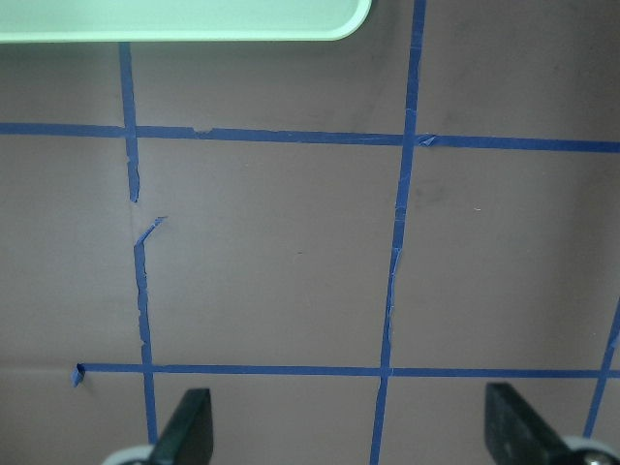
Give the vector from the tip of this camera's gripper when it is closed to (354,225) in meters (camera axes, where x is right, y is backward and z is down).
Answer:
(0.028, -0.263, -0.066)

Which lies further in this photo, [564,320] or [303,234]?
[564,320]

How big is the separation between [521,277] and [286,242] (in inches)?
9.27

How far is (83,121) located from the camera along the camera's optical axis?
1.269 feet

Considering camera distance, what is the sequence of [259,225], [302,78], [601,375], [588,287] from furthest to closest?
[601,375] → [588,287] → [259,225] → [302,78]

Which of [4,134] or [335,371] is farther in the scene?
[335,371]

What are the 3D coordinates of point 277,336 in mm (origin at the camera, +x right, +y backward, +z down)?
(-34, -456, 104)

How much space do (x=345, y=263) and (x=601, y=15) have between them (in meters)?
0.305

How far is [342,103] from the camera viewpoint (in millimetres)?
390

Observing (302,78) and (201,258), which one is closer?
(302,78)

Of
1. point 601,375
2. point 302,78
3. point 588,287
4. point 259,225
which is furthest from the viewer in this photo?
point 601,375

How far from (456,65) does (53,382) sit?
1.634 ft

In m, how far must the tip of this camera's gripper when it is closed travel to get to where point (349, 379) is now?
0.330

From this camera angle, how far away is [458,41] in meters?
0.377

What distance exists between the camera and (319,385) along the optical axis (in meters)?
0.476

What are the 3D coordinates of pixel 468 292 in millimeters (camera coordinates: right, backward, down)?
(157, -448, 58)

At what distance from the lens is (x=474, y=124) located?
1.308ft

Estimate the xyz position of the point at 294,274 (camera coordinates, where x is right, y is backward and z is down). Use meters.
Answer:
(-0.017, -0.437, 0.039)

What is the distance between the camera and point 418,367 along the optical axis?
473 millimetres

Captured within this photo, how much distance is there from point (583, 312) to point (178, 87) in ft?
1.471

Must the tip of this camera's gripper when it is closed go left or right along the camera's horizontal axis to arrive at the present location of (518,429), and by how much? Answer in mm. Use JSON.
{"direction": "right", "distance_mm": 44}

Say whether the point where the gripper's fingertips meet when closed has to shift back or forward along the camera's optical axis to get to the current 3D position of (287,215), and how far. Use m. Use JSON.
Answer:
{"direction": "forward", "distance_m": 0.258}

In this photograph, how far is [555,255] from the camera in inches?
17.28

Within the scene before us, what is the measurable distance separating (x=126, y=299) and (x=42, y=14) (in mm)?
257

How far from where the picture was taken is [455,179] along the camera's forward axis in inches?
16.28

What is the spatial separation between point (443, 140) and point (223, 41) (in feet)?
0.681

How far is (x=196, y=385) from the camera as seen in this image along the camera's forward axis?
1.545ft
